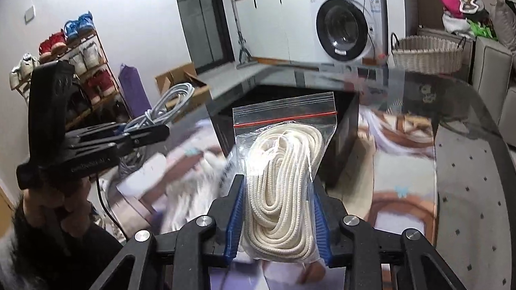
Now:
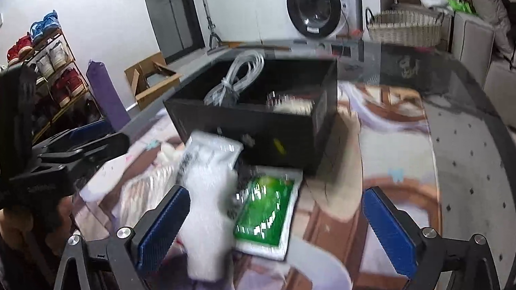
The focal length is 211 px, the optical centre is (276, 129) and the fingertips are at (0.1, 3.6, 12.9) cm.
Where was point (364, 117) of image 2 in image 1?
[380, 141]
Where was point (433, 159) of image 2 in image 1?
[434, 180]
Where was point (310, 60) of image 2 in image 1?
[335, 90]
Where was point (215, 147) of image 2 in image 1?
[255, 158]
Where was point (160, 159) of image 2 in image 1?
[203, 165]
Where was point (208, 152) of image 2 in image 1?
[249, 161]
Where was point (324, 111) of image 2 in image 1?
[346, 134]
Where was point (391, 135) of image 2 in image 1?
[401, 158]
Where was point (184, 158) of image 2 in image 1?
[228, 165]
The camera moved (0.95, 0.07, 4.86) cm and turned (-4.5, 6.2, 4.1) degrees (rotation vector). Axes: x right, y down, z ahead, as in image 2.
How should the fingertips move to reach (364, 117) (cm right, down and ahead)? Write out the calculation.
Same point in image 1: (380, 141)
Lens distortion: too large to triangulate
Depth by eye ≈ 25.7 cm
Right of the camera ≈ 11.4 cm
Down from the camera ≈ -1.6 cm
From the fingertips = (right, down, depth) - fingertips = (11.4, -1.6, 25.7) - (0.1, 3.6, 12.9) = (11.3, -5.2, 12.8) cm
If I closed now, would that point be between the fingertips? no
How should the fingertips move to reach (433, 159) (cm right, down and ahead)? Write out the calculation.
Same point in image 1: (434, 180)
Lens distortion: too large to triangulate
Depth by eye ≈ 18.1 cm
Right of the camera ≈ 17.0 cm
Down from the camera ≈ 3.3 cm
From the fingertips = (right, down, depth) - fingertips = (17.0, 3.3, 18.1) - (0.1, 3.6, 12.9) = (16.9, -0.3, 5.2) cm
If I closed now, would that point be between the fingertips? no
